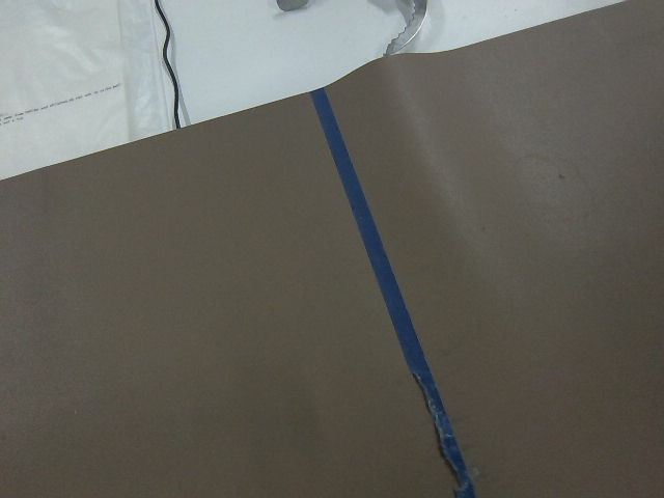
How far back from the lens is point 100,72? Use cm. 50 cm
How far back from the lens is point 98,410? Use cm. 26 cm
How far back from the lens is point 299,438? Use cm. 25 cm
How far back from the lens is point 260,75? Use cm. 48 cm
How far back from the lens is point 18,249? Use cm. 31 cm
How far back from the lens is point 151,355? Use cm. 27 cm
